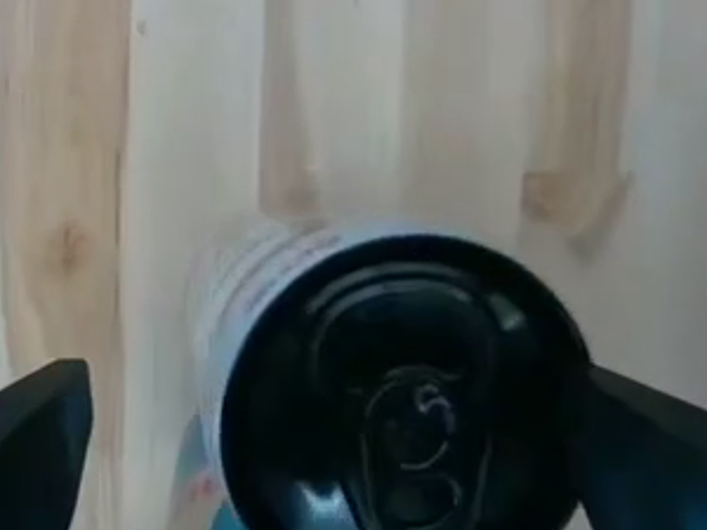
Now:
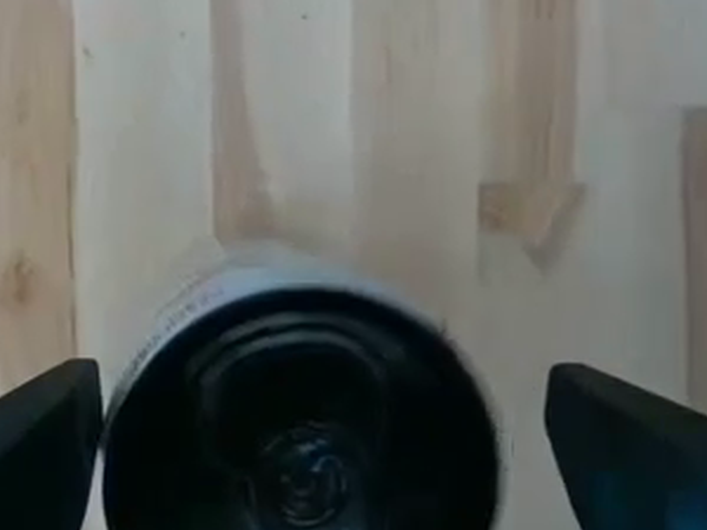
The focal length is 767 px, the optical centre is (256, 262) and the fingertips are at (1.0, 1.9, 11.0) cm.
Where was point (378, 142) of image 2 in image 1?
[424, 127]
